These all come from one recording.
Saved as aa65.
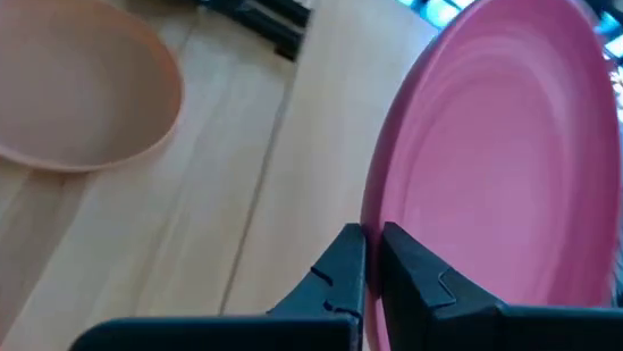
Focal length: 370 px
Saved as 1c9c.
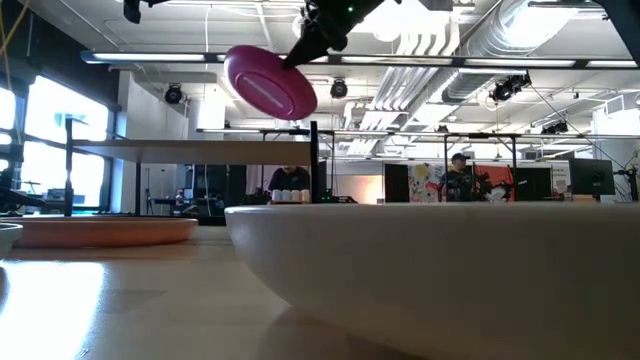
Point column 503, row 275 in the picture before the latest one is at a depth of 6 inches.
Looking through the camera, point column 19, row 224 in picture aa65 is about 12 inches away.
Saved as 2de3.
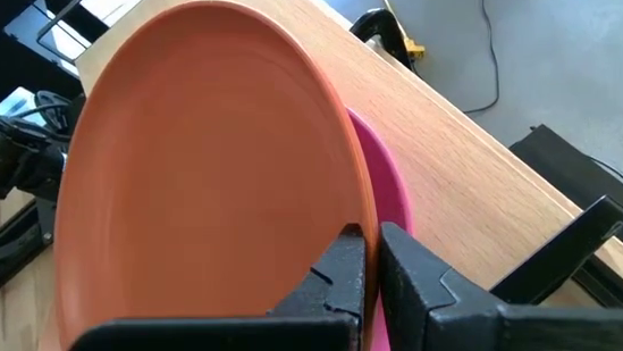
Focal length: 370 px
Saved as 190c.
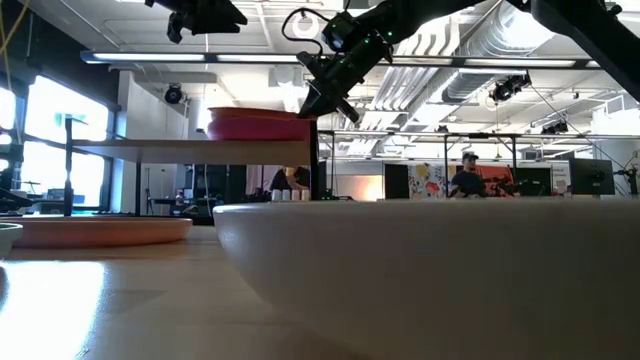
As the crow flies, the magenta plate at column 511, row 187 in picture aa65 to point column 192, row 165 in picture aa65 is 12 inches.
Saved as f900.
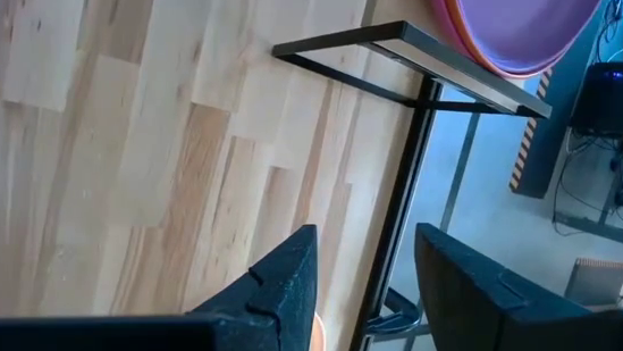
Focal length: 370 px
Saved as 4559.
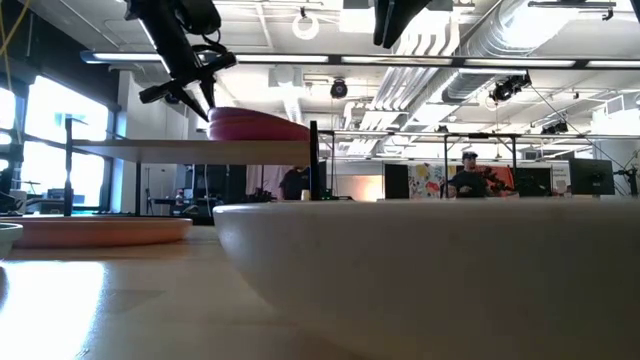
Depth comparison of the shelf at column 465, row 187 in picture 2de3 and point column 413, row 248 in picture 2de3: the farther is the shelf at column 465, row 187 in picture 2de3.
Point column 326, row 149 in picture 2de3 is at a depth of 5 inches.
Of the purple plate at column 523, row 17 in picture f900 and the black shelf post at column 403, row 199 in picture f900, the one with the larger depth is the black shelf post.
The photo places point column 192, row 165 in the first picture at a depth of 15 inches.
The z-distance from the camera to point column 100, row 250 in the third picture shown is 7 inches.
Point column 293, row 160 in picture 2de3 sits 6 inches from the camera.
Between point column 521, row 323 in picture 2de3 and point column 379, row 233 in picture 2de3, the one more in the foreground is point column 521, row 323 in picture 2de3.
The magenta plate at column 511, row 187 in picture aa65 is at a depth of 6 inches.
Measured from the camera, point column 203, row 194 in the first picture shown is 15 inches away.
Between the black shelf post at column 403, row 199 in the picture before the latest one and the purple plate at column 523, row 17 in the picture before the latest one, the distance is 10 inches.
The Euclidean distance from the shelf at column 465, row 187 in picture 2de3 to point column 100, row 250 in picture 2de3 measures 8 inches.
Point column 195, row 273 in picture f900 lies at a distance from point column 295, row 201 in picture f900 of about 5 inches.
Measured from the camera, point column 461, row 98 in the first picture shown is 5 inches away.
